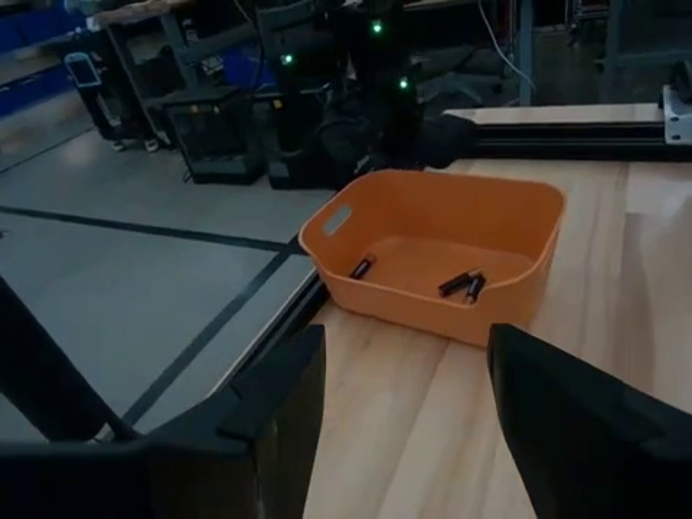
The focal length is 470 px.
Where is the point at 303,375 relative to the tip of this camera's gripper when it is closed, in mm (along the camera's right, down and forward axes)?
(-21, 0, -28)

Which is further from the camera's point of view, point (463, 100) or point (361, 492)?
point (463, 100)

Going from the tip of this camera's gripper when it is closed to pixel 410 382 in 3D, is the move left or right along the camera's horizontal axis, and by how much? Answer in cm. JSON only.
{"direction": "right", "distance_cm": 3.5}

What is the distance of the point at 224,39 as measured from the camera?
11.386ft

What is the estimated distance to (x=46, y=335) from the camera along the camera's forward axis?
3.674 ft

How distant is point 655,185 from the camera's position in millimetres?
488

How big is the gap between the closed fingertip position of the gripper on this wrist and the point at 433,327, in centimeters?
27.1

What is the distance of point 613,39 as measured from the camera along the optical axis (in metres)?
2.262

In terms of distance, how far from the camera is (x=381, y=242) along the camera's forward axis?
1.627ft

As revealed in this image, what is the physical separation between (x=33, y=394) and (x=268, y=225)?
4.699ft

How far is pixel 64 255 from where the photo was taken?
8.603 ft

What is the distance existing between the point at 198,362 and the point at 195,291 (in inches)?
18.11

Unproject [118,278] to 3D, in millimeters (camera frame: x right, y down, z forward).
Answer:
(-1100, 94, 2288)

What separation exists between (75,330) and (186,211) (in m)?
0.981

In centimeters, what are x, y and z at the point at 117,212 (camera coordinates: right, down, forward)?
(-142.9, -29.4, 295.9)

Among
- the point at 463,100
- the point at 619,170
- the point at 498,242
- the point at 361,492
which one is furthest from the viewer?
the point at 463,100

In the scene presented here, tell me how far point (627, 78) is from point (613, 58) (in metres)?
0.148

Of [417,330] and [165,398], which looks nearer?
[417,330]

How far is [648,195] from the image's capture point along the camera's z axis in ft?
1.564

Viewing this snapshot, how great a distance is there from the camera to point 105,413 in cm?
127.0

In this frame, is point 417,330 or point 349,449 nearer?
point 349,449

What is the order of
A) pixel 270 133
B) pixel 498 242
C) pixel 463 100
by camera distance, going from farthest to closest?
pixel 463 100, pixel 270 133, pixel 498 242

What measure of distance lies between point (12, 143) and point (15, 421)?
408.0 cm

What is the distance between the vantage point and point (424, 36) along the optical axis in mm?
3166

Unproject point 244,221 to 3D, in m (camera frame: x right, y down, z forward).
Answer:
(-0.539, -0.204, 2.508)

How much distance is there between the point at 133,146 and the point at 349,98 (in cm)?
413.4

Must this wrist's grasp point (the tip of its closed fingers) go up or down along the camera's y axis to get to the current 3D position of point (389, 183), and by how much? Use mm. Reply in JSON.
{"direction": "up", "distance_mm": 96}
